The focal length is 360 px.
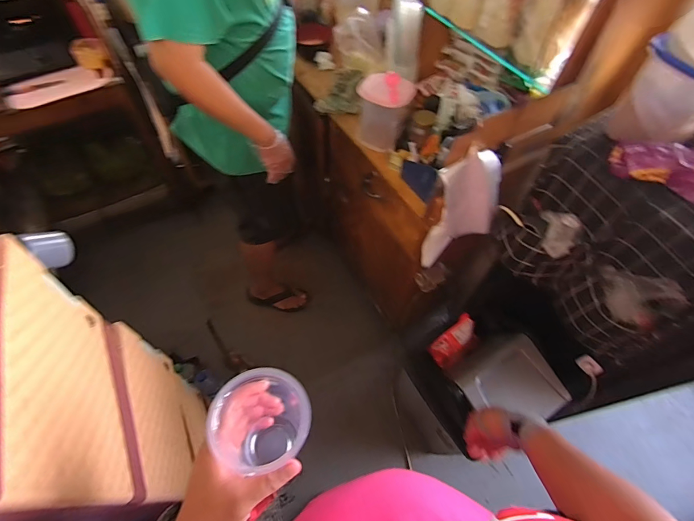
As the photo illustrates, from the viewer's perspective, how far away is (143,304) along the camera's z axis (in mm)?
2012

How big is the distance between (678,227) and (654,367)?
336 millimetres

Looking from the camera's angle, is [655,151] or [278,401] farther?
[655,151]

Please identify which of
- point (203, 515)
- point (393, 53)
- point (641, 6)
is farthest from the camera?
point (393, 53)

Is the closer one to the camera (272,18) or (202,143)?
(272,18)

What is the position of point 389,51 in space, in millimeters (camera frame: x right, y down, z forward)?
(139, -675, 1151)

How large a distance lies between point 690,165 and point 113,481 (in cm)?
98.3

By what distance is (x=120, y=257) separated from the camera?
6.406ft

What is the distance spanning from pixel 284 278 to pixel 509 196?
3.689 feet

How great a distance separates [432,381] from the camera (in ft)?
2.923

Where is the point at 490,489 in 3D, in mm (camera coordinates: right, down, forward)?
(536, 854, 1329)

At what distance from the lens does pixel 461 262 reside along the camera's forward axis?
1104mm

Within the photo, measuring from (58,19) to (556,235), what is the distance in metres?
2.001

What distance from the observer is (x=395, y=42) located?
1100 millimetres

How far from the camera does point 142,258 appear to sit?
199.5 centimetres

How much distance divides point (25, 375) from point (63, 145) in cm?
171.0

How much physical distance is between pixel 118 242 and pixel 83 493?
5.953 feet

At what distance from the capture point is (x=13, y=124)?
1285mm

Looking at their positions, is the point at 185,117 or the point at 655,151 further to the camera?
the point at 185,117

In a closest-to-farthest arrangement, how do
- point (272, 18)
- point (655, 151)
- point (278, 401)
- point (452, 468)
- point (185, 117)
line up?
point (278, 401)
point (655, 151)
point (272, 18)
point (185, 117)
point (452, 468)

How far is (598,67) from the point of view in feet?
2.735

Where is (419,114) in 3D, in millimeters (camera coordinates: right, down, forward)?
(196, -396, 963)

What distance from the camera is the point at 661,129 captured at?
1.958 ft
